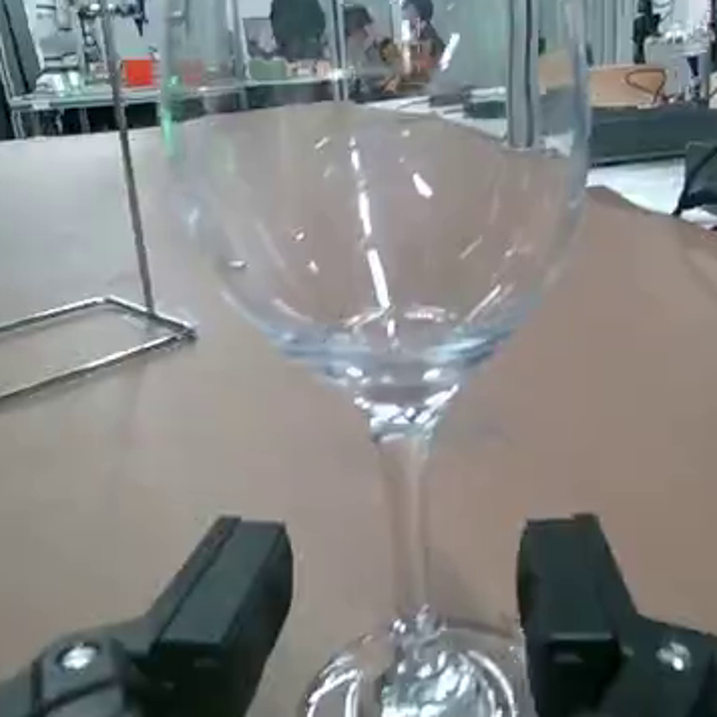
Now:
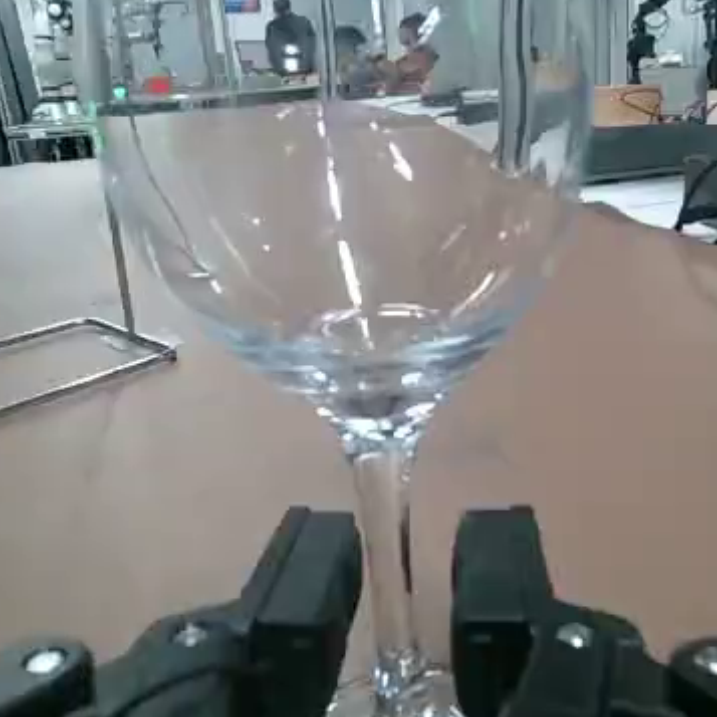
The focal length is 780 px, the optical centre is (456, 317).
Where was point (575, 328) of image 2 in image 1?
[575, 312]
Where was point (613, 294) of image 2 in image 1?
[612, 279]
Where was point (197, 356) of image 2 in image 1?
[222, 340]
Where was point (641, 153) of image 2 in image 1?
[644, 136]
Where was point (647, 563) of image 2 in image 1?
[637, 533]
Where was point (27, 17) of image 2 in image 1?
out of view
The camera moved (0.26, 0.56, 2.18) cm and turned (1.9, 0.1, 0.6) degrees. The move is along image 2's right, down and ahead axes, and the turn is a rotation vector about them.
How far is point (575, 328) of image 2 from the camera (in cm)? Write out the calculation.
In image 1: (575, 312)
Lens distortion: small
Corrected for the turn = (575, 312) rotated by (-1.9, -0.1, -0.6) degrees = (574, 337)
Disparity in y = 337 - 328 = 9 px, too small to triangulate
Estimated depth ≈ 45.7 cm
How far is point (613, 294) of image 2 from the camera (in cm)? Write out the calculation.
In image 1: (612, 279)
Lens distortion: small
Corrected for the turn = (612, 279) rotated by (-1.9, -0.1, -0.6) degrees = (610, 303)
Disparity in y = 303 - 294 = 9 px, too small to triangulate
Estimated depth ≈ 51.9 cm
